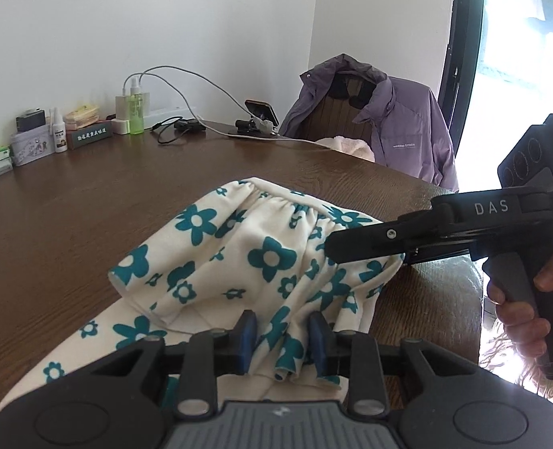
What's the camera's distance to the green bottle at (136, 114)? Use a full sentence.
The camera's distance to the green bottle at (136, 114) comes out to 56.9cm.
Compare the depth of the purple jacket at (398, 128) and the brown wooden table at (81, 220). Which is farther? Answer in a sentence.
Comparing the purple jacket at (398, 128) with the brown wooden table at (81, 220), the object at greater depth is the purple jacket.
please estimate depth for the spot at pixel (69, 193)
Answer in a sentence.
The spot at pixel (69, 193) appears at a camera distance of 31.9cm.
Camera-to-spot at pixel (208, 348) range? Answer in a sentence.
The camera is separated from the spot at pixel (208, 348) by 8.7cm.
